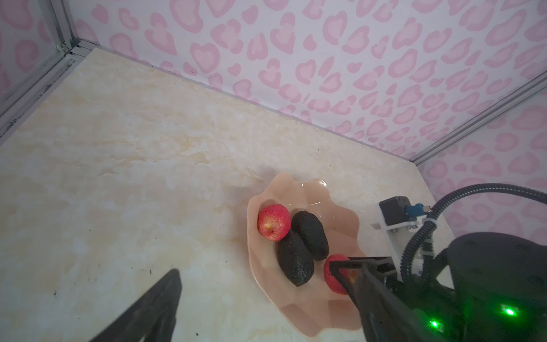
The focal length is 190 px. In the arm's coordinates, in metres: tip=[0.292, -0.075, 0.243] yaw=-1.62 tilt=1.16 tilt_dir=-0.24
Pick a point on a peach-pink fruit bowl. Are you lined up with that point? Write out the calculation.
Peach-pink fruit bowl: at (314, 309)
Where the gripper would land, going straight down: (195, 311)
Error right in the image ≈ 0.171 m
Error up in the image ≈ 0.003 m
Image right, in the arm's axes = (cos(yaw), sin(yaw)) = (cos(-1.62), sin(-1.62)) = (-0.049, -0.999)
Image up, in the arm's axes = (-sin(yaw), cos(yaw)) = (0.999, -0.049)
Move = error right × image right + error up × image up = 0.171 × (-0.049, -0.999) + 0.003 × (0.999, -0.049) = (-0.005, -0.171) m
Goal = tip + move = (0.292, -0.075) + (-0.005, -0.171) = (0.287, -0.246) m
Length of the move = √((-0.005)² + (-0.171)²) = 0.171 m
Lined up (within 0.02 m)? 0.171 ≥ 0.02, so no
